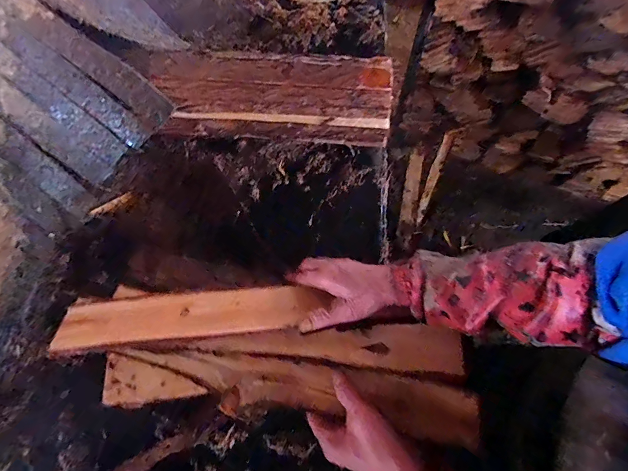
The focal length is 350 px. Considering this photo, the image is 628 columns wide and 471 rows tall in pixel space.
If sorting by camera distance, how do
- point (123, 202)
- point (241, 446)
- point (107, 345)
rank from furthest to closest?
point (123, 202)
point (241, 446)
point (107, 345)

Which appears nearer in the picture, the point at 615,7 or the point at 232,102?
the point at 232,102

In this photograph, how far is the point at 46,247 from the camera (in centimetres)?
52.7

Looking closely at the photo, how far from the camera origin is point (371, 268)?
42.7 cm

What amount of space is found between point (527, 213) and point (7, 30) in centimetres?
162.6

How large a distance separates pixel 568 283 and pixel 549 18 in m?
0.930

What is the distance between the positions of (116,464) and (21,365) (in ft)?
0.656

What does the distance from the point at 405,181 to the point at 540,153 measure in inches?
19.15

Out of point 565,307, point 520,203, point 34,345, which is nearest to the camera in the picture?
point 565,307

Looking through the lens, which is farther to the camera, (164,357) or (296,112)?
(296,112)

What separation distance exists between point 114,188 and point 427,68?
1.028 meters

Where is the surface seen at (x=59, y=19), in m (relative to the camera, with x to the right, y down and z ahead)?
(-0.347, -0.296, 0.478)

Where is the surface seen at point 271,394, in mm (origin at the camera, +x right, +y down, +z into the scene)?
(-51, 190, 418)

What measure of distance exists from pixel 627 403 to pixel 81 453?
1.908ft

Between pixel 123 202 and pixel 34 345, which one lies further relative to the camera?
pixel 123 202

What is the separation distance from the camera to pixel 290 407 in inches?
16.40

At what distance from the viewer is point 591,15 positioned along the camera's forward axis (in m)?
0.883

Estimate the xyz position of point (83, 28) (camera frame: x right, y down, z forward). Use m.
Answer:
(-0.329, -0.295, 0.499)

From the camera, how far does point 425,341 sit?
16.77 inches

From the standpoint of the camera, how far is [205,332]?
1.357ft

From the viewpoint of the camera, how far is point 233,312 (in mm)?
437

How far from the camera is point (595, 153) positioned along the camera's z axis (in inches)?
46.70

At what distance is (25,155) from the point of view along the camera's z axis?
483 mm
